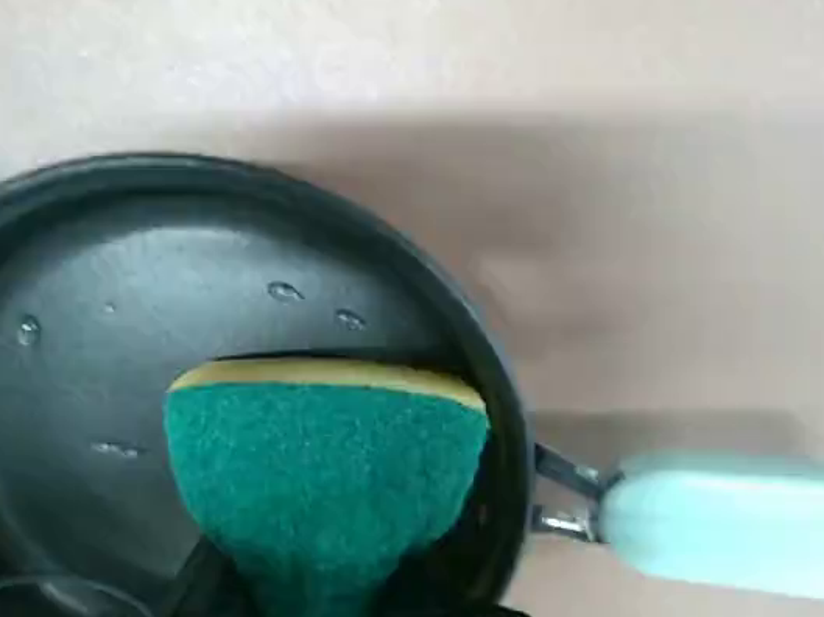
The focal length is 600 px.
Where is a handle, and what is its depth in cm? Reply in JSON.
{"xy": [768, 525], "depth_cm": 12.6}
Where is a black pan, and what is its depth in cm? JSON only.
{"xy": [30, 332], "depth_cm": 15.4}
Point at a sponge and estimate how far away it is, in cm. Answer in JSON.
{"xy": [321, 471], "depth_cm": 12.2}
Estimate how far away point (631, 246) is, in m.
0.146
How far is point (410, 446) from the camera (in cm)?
12.2
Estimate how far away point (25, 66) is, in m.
0.134
